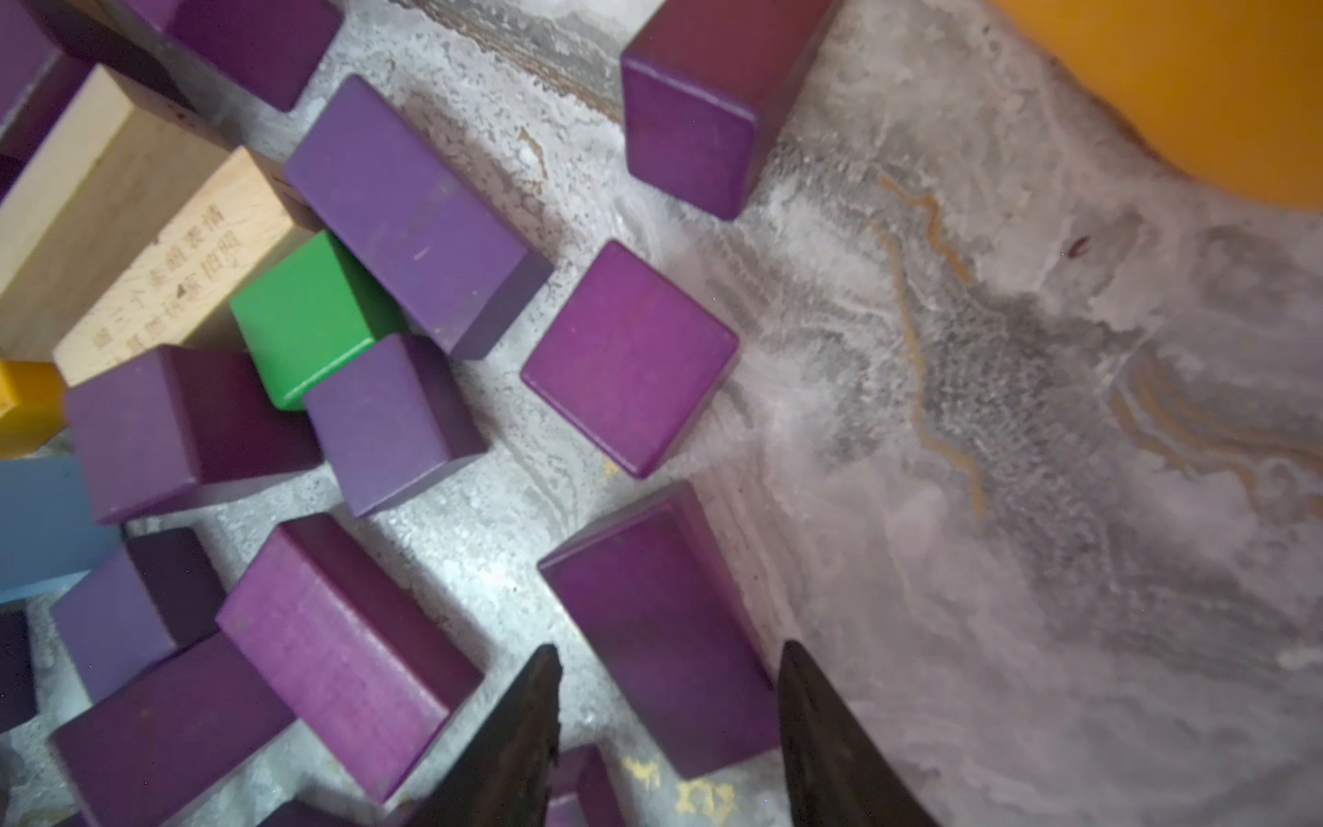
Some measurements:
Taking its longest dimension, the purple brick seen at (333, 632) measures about 5.8 centimetres.
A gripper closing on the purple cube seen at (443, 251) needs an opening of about 2.9 centimetres.
